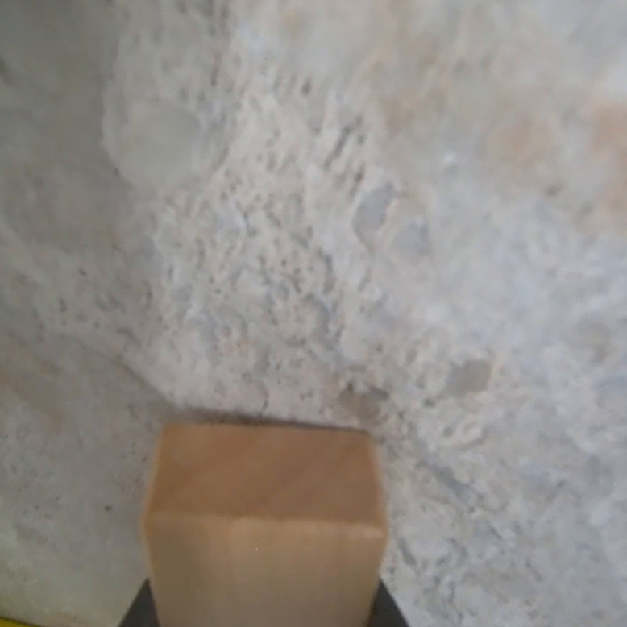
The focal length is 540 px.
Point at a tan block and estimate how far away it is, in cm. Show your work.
Location: (263, 529)
Edge pixels: (150, 582), (379, 582)
Apparent size = 379 - 150 = 229 px
Physical size ≈ 2.9 cm
Depth = focal length · physical size / apparent size = 540 · 2.9 / 229 = 6.8 cm
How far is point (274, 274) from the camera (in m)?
0.060
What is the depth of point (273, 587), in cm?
6.9
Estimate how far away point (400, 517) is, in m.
0.079
